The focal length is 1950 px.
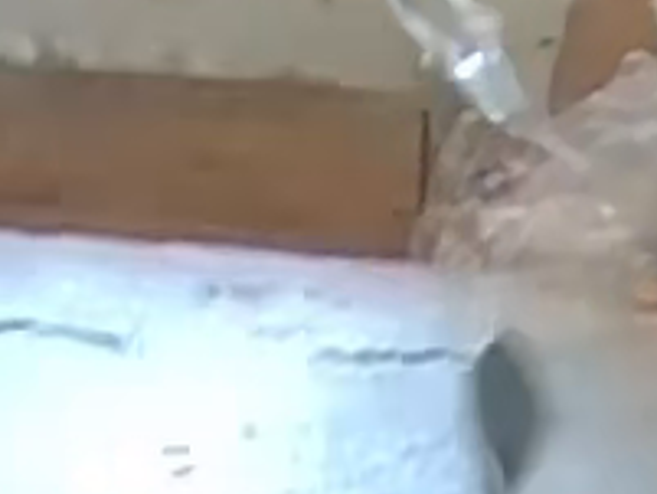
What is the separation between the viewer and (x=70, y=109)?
139.3 centimetres

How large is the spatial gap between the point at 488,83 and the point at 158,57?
9.86 inches

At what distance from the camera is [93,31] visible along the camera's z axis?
1.34m

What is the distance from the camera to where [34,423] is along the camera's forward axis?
105.2 centimetres

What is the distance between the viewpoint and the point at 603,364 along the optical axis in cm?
107.1

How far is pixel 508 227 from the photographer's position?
126.1cm

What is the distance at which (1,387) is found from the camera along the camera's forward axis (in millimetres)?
1079

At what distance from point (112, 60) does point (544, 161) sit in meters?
0.30

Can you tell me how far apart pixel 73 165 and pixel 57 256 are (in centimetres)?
20.5

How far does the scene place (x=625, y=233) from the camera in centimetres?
120.6

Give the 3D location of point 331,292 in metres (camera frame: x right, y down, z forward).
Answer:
(0.002, 0.027, 1.157)

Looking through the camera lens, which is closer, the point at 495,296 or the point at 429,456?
the point at 429,456

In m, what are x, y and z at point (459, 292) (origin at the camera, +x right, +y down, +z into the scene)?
(0.077, 0.027, 1.155)

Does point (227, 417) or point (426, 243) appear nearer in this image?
point (227, 417)

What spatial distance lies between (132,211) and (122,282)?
245 mm

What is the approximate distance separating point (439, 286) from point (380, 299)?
3.9 cm

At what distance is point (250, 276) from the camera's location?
3.874 ft

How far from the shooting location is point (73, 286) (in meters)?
1.17

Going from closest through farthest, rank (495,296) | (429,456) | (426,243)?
(429,456) < (495,296) < (426,243)

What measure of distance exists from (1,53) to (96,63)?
67 mm

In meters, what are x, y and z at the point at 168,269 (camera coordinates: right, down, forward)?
(-0.095, 0.014, 1.191)

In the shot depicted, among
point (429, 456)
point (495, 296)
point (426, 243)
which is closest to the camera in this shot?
point (429, 456)
